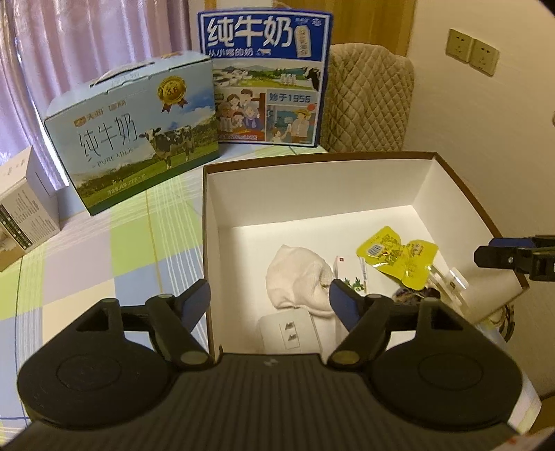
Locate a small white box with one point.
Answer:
(24, 215)

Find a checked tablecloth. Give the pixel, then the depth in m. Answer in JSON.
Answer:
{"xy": [104, 271], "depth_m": 0.319}

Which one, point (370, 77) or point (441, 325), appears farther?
point (370, 77)

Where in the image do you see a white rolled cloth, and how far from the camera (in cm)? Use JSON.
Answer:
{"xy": [295, 278], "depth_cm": 28.5}

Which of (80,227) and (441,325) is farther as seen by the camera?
(80,227)

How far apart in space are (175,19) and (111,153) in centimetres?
98.6

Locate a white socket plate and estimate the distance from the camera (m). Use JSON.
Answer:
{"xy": [290, 333], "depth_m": 0.251}

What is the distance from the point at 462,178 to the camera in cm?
66.7

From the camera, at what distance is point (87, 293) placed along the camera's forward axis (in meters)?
0.291

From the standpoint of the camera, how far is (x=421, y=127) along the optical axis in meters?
0.741

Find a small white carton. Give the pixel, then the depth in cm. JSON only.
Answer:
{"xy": [350, 274], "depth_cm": 30.1}

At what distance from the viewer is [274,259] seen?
0.326 metres

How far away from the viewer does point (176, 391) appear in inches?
1.82

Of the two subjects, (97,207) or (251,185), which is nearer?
(251,185)

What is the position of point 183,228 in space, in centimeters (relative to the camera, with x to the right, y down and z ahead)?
(-13.2, 1.0, 37.5)

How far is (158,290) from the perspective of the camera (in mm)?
308

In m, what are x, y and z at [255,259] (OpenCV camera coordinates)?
(-0.021, 0.050, 0.346)

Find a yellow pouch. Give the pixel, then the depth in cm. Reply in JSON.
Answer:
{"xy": [399, 257], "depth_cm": 32.3}

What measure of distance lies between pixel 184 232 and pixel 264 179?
14.9cm

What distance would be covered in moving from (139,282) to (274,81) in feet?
1.301

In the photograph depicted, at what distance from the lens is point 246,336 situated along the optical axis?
0.905ft

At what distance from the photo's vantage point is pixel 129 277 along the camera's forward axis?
31.7 cm

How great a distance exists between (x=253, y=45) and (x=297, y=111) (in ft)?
0.504
